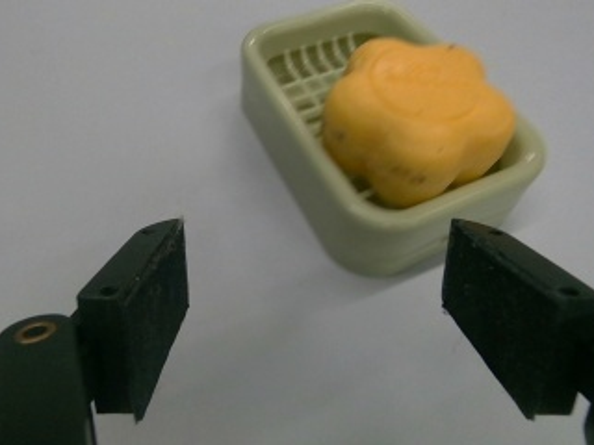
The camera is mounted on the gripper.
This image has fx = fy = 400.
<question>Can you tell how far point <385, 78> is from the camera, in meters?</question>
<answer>Close to 0.138 m.</answer>
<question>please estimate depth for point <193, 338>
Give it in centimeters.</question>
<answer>The depth is 13.8 cm.</answer>
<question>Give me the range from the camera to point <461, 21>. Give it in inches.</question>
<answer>9.8 in or so.</answer>
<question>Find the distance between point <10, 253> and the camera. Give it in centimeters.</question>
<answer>It's roughly 15.1 cm from the lens.</answer>
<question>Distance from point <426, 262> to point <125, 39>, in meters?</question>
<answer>It comes to 0.203 m.</answer>
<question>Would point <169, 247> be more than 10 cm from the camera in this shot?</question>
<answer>Nope</answer>
